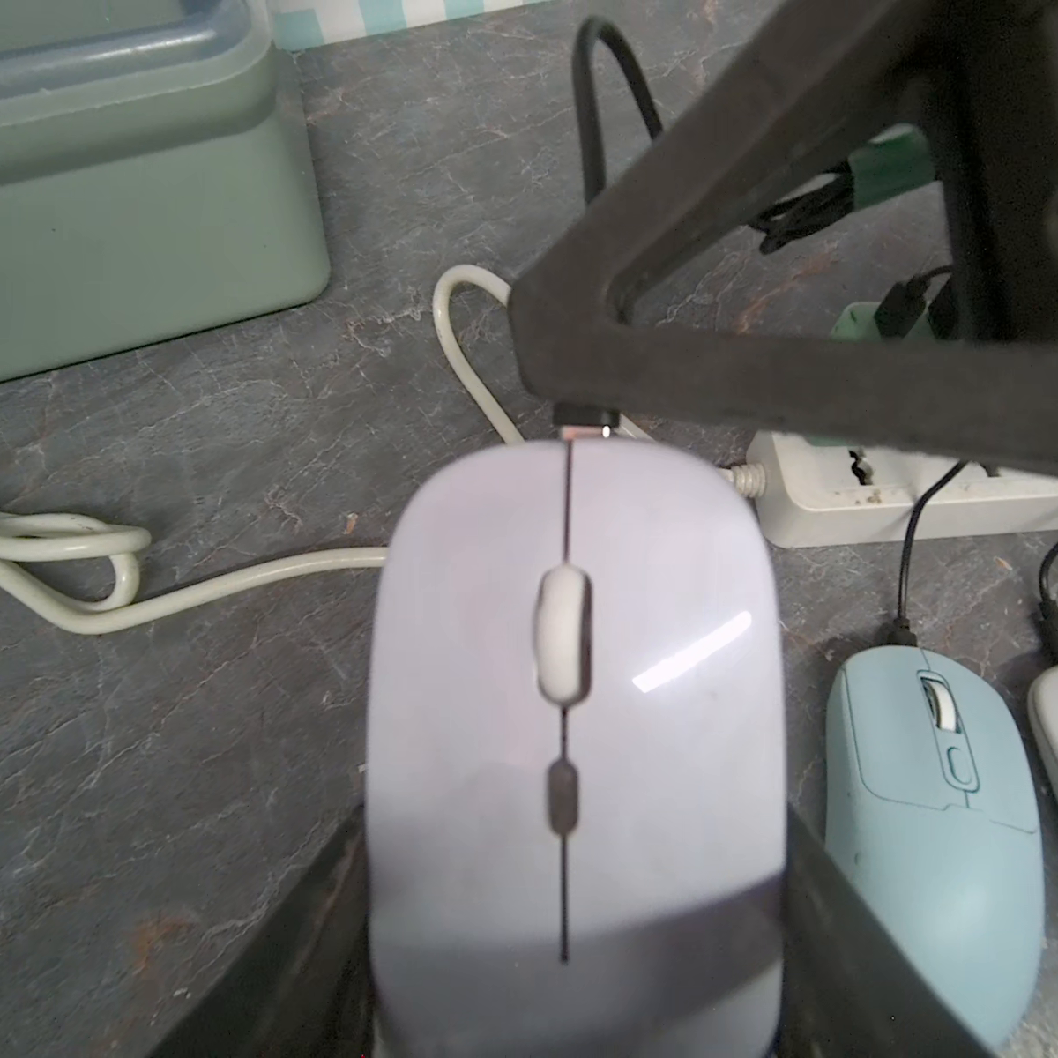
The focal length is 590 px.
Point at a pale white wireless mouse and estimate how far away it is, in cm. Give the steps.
Pixel: (574, 734)
Endpoints: (364, 742), (786, 742)
Apparent span = 786 − 364 = 422 px
Actual span ≈ 5.4 cm
Depth = focal length × actual span / apparent span = 590 × 5.4 / 422 = 7.5 cm
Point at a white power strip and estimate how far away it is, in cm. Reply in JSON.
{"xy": [907, 501], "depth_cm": 21.8}
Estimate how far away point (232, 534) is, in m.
0.239
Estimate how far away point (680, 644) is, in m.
0.075
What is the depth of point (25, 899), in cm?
18.7
